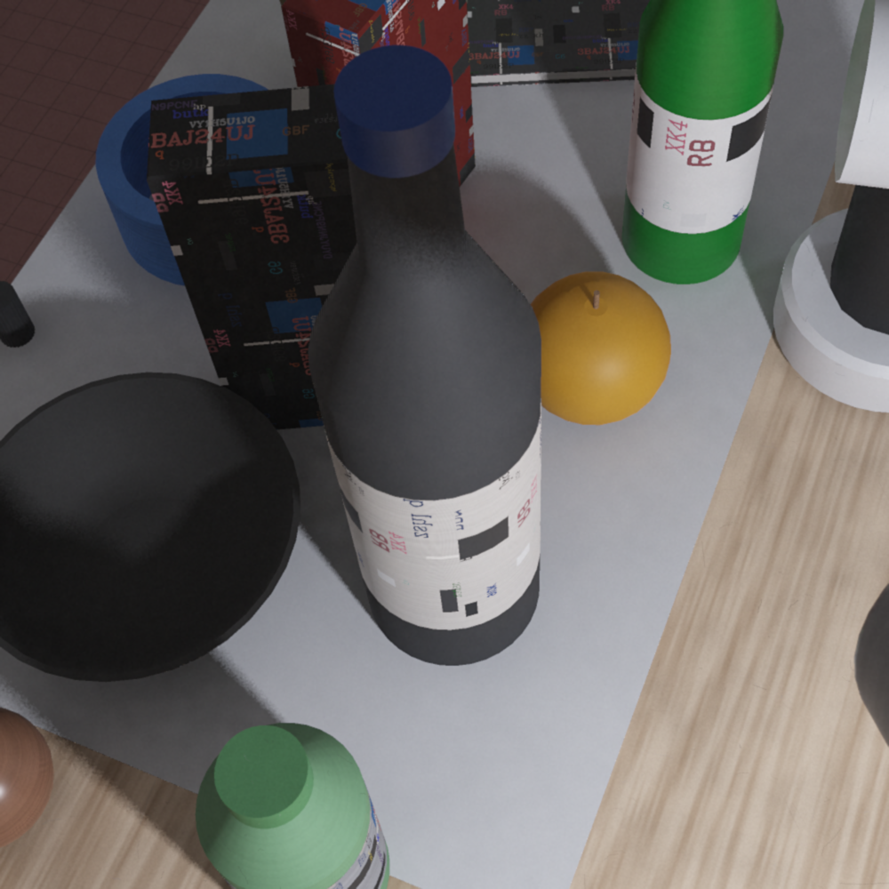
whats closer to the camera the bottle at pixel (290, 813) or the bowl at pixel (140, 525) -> The bottle
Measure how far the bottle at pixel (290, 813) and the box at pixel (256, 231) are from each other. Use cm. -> 22.0 cm
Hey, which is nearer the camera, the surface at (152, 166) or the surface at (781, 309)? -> The surface at (152, 166)
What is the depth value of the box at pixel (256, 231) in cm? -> 52.8 cm
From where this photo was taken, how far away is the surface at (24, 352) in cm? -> 68.5 cm
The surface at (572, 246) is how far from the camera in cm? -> 69.9 cm
